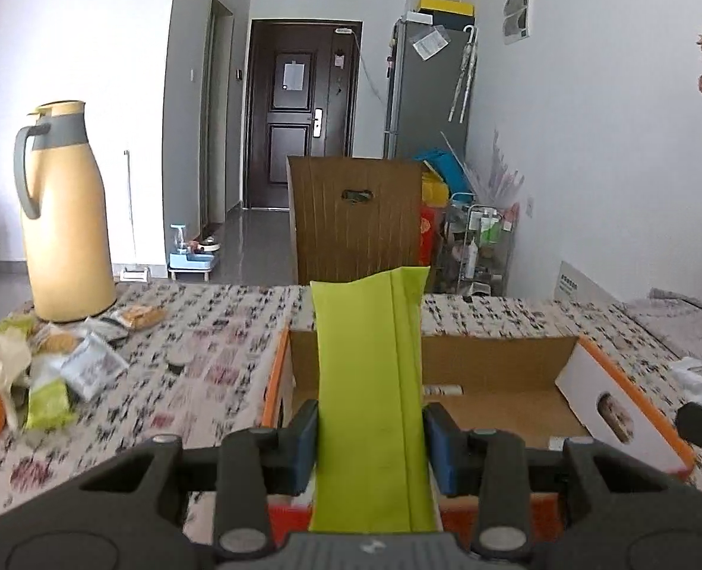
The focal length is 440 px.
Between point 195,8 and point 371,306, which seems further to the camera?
point 195,8

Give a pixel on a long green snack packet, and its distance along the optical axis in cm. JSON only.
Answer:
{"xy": [369, 380], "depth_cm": 13.6}

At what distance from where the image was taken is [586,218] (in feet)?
4.715

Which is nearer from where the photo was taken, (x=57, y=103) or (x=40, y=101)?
(x=57, y=103)

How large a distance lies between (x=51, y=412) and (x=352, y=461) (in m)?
0.372

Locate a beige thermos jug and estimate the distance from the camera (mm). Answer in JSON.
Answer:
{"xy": [66, 214], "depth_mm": 514}

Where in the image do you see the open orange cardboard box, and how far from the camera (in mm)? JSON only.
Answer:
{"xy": [630, 422], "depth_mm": 337}

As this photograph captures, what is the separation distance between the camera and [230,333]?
0.565 meters

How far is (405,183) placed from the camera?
49.82 inches

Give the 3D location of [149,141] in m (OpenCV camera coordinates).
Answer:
(-1.252, -0.897, 2.461)

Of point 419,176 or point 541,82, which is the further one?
point 541,82

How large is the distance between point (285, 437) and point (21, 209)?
60.7 centimetres

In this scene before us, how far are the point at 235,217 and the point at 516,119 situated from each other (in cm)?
289.9

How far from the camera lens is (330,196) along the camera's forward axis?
3.937ft

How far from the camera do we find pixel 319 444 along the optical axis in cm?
12.7

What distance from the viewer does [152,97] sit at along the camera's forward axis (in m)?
2.365

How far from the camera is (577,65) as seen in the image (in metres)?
1.428

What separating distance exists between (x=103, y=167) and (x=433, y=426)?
117.58 inches

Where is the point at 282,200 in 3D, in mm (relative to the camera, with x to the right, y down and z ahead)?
(-735, -905, 4704)

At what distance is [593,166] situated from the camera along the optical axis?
4.536 ft
